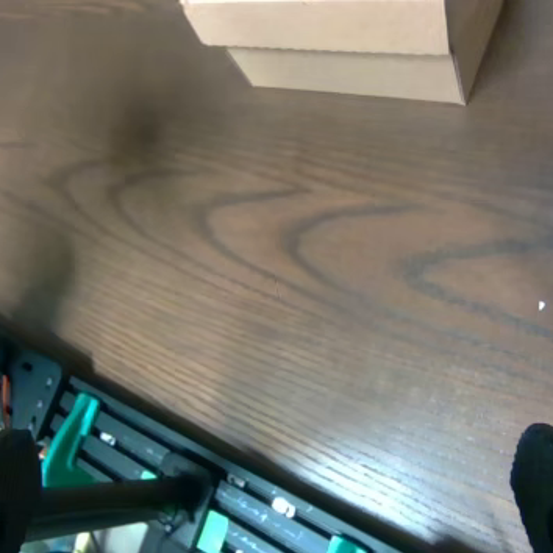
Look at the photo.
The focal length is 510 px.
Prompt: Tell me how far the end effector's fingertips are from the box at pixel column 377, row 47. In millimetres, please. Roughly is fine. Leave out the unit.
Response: 303

